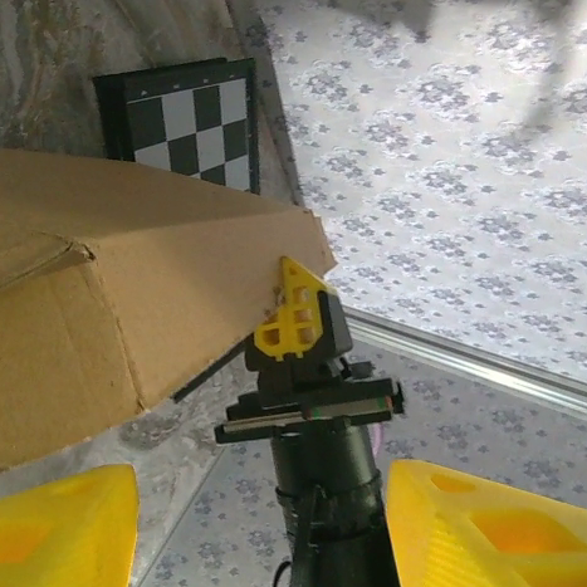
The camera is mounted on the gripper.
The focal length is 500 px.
Need to align with the cardboard at x=52, y=292: what's my horizontal and vertical correction? -> left by 5.1 cm, up by 2.2 cm
How big is the sideways gap from the hand to the checkered board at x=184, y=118, and which way? -> left by 7.2 cm
Based on the wrist camera, what up or down move of the end effector aligns it with the checkered board? -> up by 2.7 cm
how much further does the gripper need to advance to be level with the cardboard at x=52, y=292 -> 4.1 cm
How far ahead of the fingertips is the checkered board, measured along the gripper's pointing direction? -> 43.0 cm
